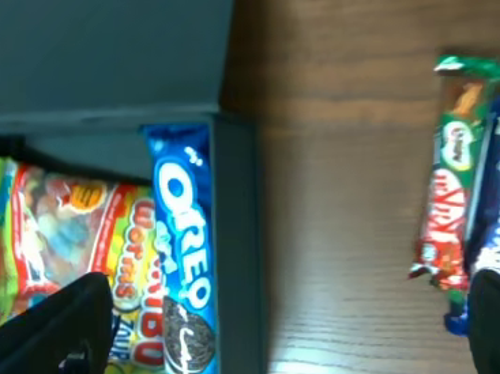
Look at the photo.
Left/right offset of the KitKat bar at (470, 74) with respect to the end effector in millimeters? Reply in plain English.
Lining my fingers up with the KitKat bar at (470, 74) takes a sideways move of 107mm to the right.

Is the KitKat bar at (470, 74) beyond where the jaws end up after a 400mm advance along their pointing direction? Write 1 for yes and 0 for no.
0

